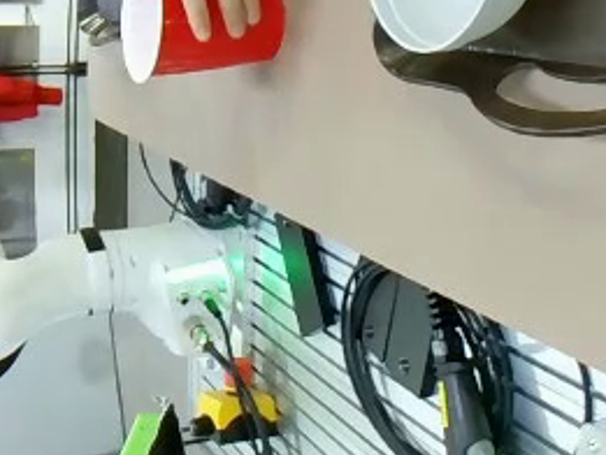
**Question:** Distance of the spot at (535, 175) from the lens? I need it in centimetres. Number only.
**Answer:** 41.0

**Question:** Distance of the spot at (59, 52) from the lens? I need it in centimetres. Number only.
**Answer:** 403.1

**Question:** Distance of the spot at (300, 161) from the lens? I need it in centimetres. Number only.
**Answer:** 63.5

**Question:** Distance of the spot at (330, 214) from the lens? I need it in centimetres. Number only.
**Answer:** 59.9

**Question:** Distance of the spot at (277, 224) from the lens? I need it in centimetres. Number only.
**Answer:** 97.2

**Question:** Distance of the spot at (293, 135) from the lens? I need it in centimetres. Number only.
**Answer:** 64.1

